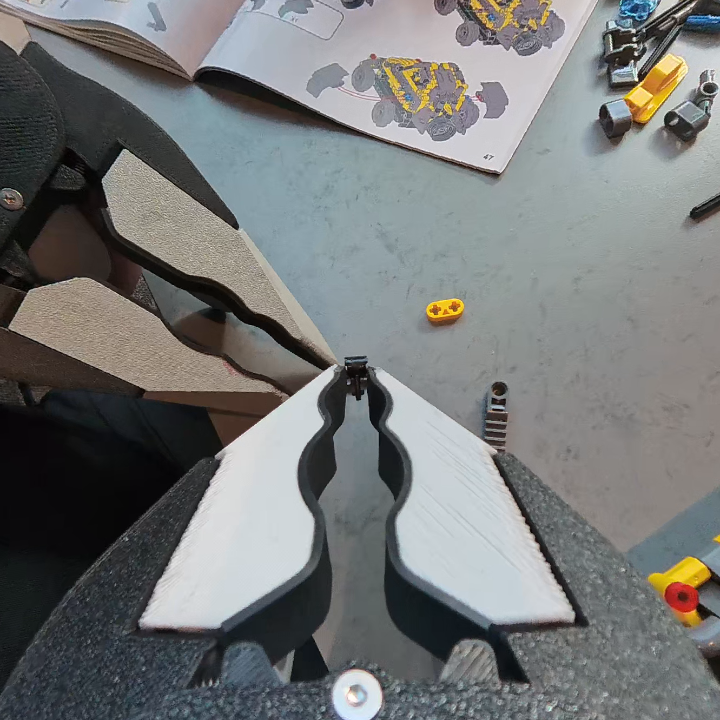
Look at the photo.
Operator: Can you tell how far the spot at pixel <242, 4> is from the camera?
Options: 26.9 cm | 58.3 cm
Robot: 26.9 cm
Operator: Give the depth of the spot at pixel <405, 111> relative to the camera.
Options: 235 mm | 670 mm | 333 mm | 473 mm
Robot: 235 mm
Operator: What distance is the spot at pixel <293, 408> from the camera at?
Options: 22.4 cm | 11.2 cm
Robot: 11.2 cm
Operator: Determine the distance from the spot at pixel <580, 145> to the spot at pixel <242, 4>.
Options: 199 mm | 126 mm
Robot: 199 mm
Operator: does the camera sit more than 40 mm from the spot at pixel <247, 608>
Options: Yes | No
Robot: Yes
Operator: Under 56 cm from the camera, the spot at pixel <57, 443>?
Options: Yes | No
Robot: Yes
